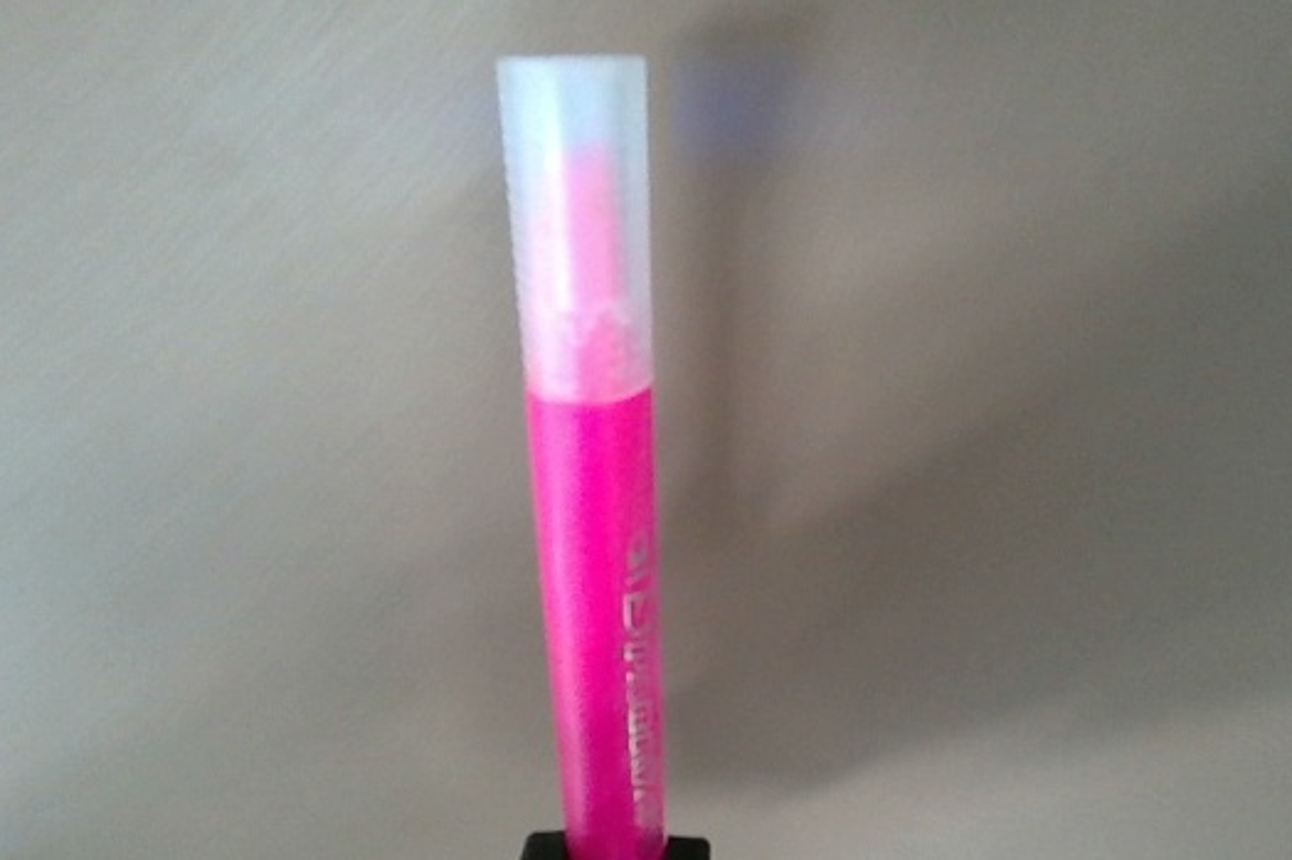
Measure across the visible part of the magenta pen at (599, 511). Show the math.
True span ≈ 1.5 cm
Edge pixels: (534, 513), (657, 510)
Apparent span = sqrt((657 - 534)^2 + (513 - 510)^2) = 123 px
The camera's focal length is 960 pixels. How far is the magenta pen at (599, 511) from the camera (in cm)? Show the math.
Distance from the camera = focal length * true span / apparent span = 960 * 1.5 / 123 = 11.7 cm
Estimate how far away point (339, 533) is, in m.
0.17
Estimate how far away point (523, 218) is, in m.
0.10
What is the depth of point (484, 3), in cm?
13.1
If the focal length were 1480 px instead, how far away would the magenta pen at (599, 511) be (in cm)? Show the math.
Distance from the camera = focal length * true span / apparent span = 1480 * 1.5 / 123 = 18.0 cm
